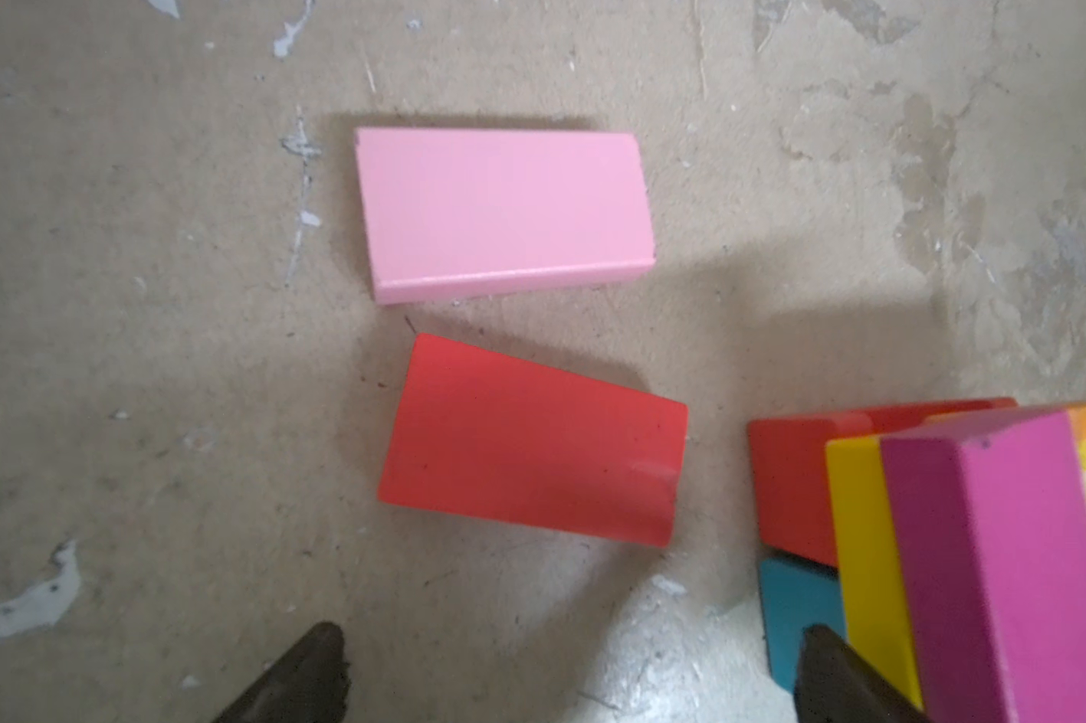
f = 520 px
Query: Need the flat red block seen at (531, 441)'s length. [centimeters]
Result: Looks like 5.9 centimeters.
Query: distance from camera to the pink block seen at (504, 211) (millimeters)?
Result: I'd estimate 105 millimeters.
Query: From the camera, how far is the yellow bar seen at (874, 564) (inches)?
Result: Looks like 3.8 inches.
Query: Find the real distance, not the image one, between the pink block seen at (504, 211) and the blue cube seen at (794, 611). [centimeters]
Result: approx 10.8 centimeters
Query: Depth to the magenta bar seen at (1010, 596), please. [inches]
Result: Somewhere near 3.1 inches.
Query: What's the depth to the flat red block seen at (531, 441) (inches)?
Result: The flat red block seen at (531, 441) sits about 4.0 inches away.
